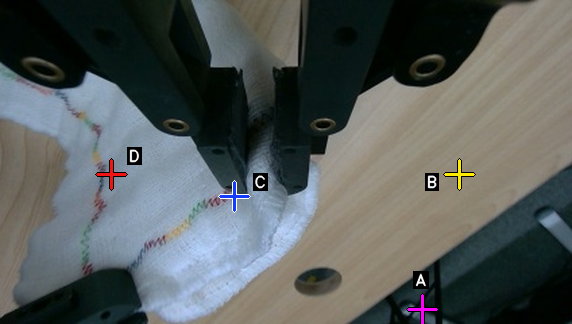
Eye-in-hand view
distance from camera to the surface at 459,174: 24.2 centimeters
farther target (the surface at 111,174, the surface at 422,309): The surface at 422,309
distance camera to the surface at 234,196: 10.3 centimeters
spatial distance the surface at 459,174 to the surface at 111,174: 25.0 centimeters
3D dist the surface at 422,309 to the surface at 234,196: 165.3 centimeters
